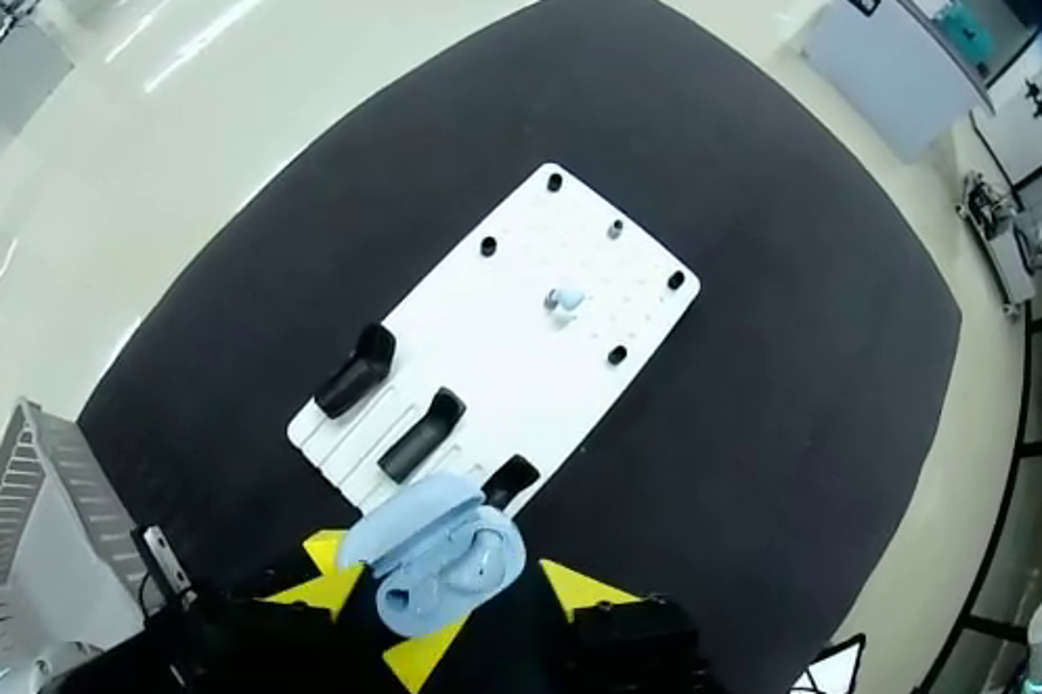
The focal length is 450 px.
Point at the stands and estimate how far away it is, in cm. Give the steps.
Pixel: (430, 420)
Edges: (388, 476), (458, 396)
Apparent size = √((458 − 388)² + (476 − 396)²) = 106 px
True size ≈ 6.7 cm
Depth = focal length × true size ÷ apparent size = 450 × 6.7 ÷ 106 = 28.4 cm
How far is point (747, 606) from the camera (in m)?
0.282
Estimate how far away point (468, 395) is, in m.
0.300
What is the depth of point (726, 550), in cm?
28.8
